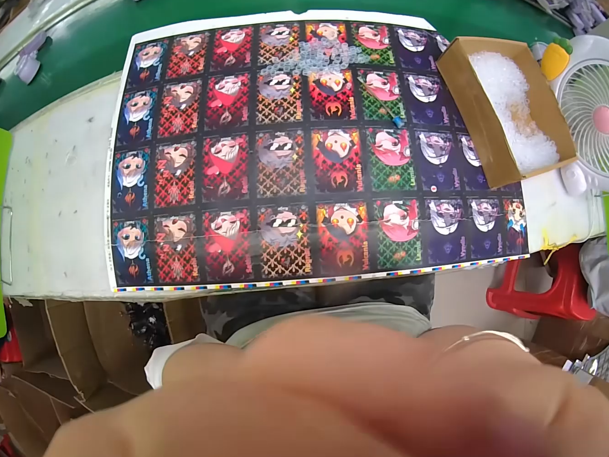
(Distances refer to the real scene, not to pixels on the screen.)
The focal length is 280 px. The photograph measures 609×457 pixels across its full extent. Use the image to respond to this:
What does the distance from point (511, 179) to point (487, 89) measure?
0.13 m

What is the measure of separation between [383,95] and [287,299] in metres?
0.34

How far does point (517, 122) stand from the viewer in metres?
0.32

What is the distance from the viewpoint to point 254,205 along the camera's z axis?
1.037ft

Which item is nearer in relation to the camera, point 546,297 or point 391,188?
point 391,188

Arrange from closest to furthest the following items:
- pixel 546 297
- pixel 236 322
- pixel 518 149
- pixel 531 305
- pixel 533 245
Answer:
pixel 518 149 → pixel 533 245 → pixel 236 322 → pixel 546 297 → pixel 531 305

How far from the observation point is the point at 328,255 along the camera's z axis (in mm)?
314

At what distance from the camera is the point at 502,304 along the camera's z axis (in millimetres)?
951

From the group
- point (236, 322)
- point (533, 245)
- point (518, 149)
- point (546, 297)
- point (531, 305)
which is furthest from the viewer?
point (531, 305)

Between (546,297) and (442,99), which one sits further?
(546,297)

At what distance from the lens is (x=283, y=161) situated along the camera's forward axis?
323 millimetres

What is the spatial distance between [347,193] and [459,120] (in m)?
0.20

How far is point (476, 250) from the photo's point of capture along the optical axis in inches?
12.50

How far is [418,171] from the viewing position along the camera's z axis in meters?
0.32

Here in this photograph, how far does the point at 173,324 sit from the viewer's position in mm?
472

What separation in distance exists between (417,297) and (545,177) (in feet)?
1.00

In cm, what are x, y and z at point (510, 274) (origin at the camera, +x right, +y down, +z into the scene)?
(82.8, 18.1, 90.0)

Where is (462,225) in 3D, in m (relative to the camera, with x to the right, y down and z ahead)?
(0.199, -0.005, 0.315)

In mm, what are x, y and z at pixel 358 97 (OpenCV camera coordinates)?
(66, -167, 324)

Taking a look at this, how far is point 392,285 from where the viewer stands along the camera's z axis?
443 mm

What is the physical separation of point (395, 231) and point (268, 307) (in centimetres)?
24.0

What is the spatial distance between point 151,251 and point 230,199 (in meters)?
0.12

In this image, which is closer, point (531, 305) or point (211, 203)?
point (211, 203)
